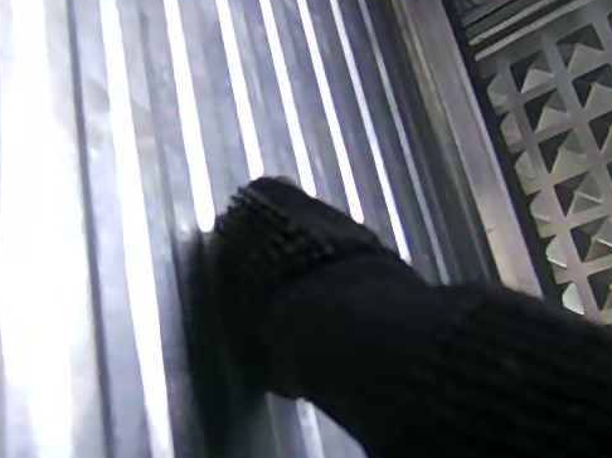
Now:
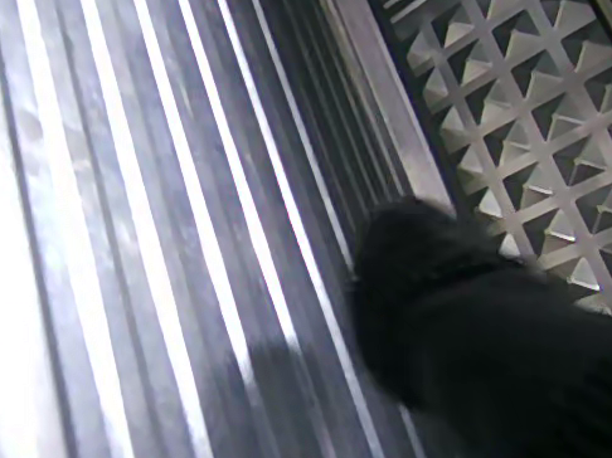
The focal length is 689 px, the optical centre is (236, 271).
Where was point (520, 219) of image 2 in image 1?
[586, 271]
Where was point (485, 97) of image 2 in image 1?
[559, 146]
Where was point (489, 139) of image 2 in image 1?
[559, 188]
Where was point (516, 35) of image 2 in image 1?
[597, 88]
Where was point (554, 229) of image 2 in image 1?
out of view
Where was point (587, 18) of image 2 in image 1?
out of view
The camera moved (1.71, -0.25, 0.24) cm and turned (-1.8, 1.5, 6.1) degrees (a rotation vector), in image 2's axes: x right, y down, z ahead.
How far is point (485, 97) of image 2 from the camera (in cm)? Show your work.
Match in image 1: (559, 146)
Lens distortion: small
Corrected for the turn = (559, 146) rotated by (1.8, -1.5, -6.1) degrees = (523, 93)
Shift in x = 523 - 485 = 38 px
Pixels from centre = 523 - 236 = 287 px
Depth = (focal length * move right - pixels from centre * move ahead) / shift = (689 * 1.71 - 287 * 0.24) / 38 = (1178.19 - 68.88) / 38 = 1109.31 / 38 = 29.2 cm
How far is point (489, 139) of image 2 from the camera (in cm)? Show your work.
Match in image 1: (559, 188)
Lens distortion: small
Corrected for the turn = (559, 188) rotated by (1.8, -1.5, -6.1) degrees = (527, 134)
Shift in x = 527 - 489 = 38 px
Pixels from centre = 527 - 236 = 291 px
Depth = (focal length * move right - pixels from centre * move ahead) / shift = (689 * 1.71 - 291 * 0.24) / 38 = (1178.19 - 69.84) / 38 = 1108.35 / 38 = 29.2 cm
